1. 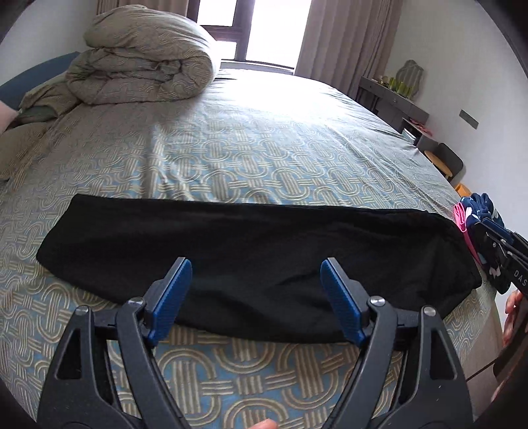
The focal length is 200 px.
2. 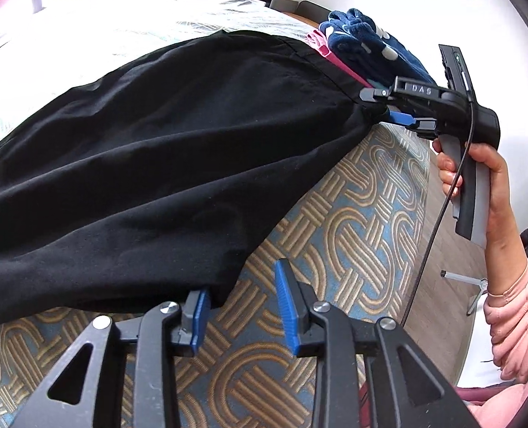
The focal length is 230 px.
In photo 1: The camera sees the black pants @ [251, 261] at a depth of 23.6 centimetres.
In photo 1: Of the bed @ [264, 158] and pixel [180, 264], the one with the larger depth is the bed @ [264, 158].
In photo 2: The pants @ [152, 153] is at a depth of 13.3 centimetres.
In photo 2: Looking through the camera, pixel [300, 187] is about 17.6 centimetres away.
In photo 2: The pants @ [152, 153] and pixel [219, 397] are 16.0 centimetres apart.
